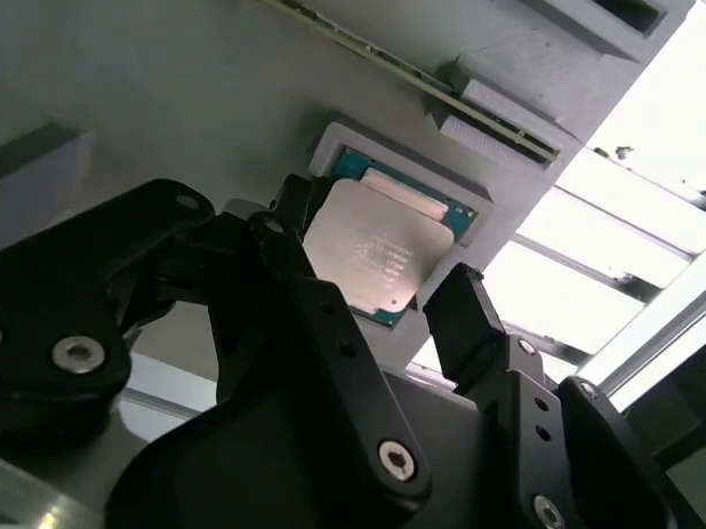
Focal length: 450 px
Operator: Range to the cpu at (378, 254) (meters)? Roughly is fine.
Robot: Roughly 0.15 m.
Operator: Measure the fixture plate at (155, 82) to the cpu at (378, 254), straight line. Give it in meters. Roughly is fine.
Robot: Roughly 0.09 m.
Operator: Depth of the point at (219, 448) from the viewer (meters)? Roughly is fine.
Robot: Roughly 0.06 m.
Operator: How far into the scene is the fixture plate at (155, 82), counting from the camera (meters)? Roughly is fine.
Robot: Roughly 0.14 m.
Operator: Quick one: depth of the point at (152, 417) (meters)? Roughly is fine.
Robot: Roughly 0.23 m.
